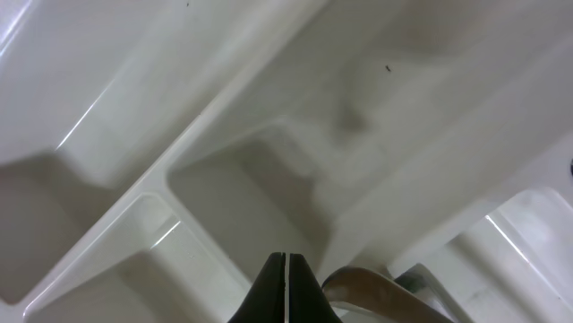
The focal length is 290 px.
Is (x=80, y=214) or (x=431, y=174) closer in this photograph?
(x=431, y=174)

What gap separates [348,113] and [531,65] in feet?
0.26

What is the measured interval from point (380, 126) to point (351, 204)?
4.0 cm

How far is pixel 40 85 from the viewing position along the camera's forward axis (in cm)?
16.5

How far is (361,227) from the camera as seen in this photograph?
14.5 centimetres

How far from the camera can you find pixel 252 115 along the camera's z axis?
0.467ft

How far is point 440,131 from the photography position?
5.25 inches

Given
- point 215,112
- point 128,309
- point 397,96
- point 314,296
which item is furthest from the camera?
point 128,309

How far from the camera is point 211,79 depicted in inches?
5.92

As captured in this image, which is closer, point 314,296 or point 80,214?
point 314,296

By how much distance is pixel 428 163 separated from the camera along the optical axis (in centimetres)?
13.6

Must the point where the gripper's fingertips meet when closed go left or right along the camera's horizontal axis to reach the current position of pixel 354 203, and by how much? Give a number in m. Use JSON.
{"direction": "right", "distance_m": 0.035}

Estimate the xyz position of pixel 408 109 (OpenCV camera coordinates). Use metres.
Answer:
(0.058, -0.024, 0.136)

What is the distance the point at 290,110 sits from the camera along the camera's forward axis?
0.14 metres

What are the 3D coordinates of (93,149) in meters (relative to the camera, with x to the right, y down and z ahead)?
(-0.110, -0.006, 0.167)

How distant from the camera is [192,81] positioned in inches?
5.99

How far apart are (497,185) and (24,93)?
0.26 metres

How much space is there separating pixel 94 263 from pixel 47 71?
11.2 cm

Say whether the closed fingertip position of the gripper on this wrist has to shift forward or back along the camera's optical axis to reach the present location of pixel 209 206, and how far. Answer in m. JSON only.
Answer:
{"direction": "forward", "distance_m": 0.021}

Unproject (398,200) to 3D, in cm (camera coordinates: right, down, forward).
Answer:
(5.6, 1.9, 14.1)

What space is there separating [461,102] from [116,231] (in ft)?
0.55

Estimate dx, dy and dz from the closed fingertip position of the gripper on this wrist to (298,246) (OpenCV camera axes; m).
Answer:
(0.008, 0.008, 0.050)

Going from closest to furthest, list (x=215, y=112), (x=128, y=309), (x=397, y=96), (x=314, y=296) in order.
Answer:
(x=314, y=296), (x=215, y=112), (x=397, y=96), (x=128, y=309)

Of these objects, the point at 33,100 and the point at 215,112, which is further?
the point at 33,100

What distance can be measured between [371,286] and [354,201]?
5.2 centimetres

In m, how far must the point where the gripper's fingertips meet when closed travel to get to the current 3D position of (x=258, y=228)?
0.04

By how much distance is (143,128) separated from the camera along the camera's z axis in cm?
16.0
